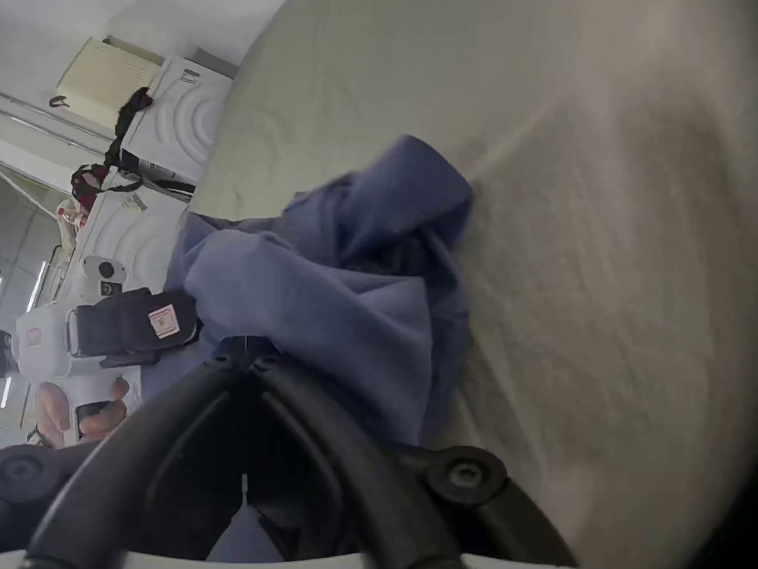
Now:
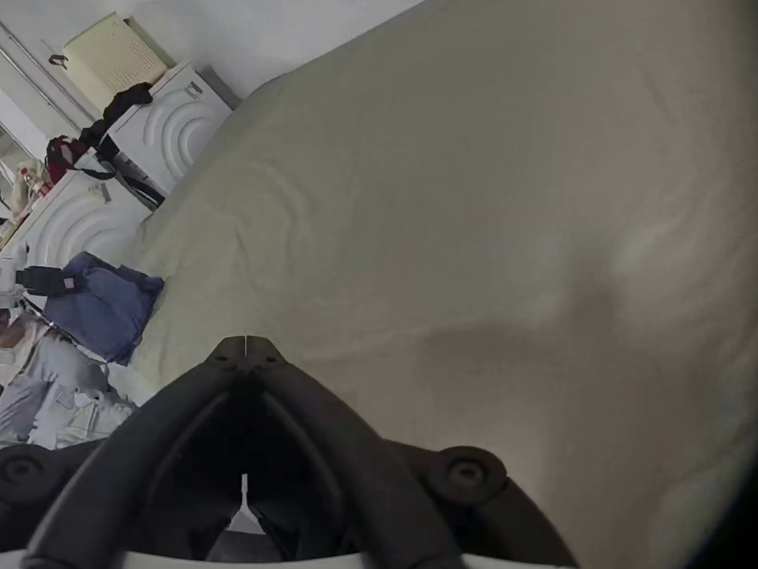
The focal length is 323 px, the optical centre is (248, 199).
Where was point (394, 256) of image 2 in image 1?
[360, 139]
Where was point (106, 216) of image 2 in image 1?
[147, 223]
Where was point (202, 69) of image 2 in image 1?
[191, 53]
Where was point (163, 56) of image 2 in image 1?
[152, 57]
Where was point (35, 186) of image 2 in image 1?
[76, 221]
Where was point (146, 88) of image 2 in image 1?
[144, 92]
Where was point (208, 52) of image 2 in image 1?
[190, 36]
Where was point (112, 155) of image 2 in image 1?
[135, 166]
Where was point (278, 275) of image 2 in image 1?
[264, 213]
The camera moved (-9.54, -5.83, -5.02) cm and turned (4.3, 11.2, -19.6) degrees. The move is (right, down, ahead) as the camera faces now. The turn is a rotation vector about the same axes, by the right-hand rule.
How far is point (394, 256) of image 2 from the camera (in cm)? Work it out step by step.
Match in image 1: (360, 139)
Lens distortion: too large to triangulate
Depth ≈ 28.2 cm
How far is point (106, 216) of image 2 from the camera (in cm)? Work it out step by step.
Match in image 1: (147, 223)
Lens distortion: too large to triangulate
Depth ≈ 114.2 cm
